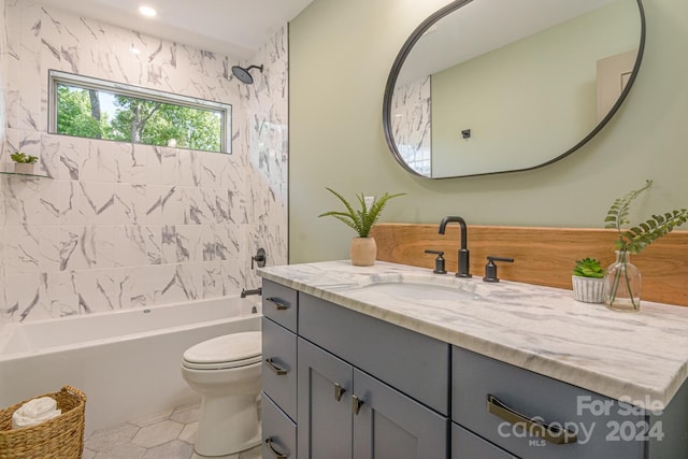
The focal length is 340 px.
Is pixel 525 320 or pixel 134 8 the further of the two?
pixel 134 8

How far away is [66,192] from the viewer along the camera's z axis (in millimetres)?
2447

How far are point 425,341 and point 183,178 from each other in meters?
2.75

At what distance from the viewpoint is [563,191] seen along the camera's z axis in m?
1.06

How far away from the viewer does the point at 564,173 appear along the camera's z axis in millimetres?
1057

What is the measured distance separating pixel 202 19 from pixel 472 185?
234 cm

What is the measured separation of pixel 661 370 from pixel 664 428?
0.39 ft

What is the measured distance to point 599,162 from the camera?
0.99m

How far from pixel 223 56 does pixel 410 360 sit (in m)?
3.20

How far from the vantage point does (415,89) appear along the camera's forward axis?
1512mm

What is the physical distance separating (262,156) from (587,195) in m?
2.43

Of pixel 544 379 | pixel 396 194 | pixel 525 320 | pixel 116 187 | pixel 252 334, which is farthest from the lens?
pixel 116 187

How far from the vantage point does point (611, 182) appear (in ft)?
3.16

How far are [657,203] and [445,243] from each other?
626 mm

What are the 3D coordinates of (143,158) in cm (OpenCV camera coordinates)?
(-161, -57, 273)

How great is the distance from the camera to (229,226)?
10.4 feet

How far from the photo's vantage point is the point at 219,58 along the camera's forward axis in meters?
3.05

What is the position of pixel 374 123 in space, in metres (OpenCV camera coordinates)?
(0.16, -0.55, 1.75)

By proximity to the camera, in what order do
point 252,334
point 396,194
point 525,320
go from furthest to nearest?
point 252,334 → point 396,194 → point 525,320

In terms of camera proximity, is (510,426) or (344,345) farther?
(344,345)

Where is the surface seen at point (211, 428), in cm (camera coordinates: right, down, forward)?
(-68, 102, 174)

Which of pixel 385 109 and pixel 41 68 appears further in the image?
pixel 41 68

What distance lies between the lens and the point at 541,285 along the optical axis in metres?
1.06
